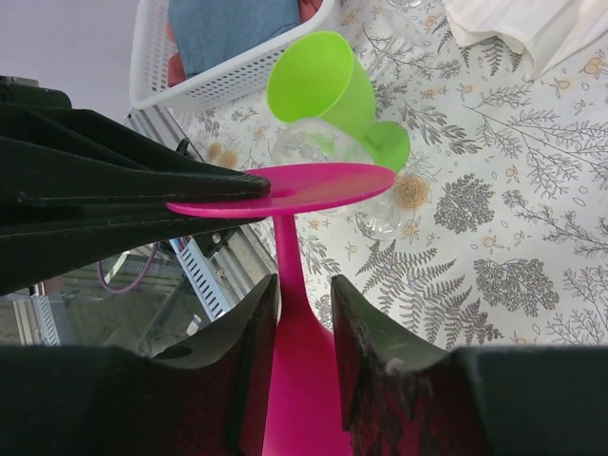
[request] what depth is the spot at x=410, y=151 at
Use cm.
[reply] 42.2
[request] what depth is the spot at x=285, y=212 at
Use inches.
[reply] 4.1
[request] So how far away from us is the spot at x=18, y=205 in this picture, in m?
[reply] 0.088
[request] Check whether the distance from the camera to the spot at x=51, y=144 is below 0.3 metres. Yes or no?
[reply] Yes.
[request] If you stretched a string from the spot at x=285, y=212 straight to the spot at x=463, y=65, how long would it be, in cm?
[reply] 39.9
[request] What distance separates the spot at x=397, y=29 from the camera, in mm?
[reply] 462
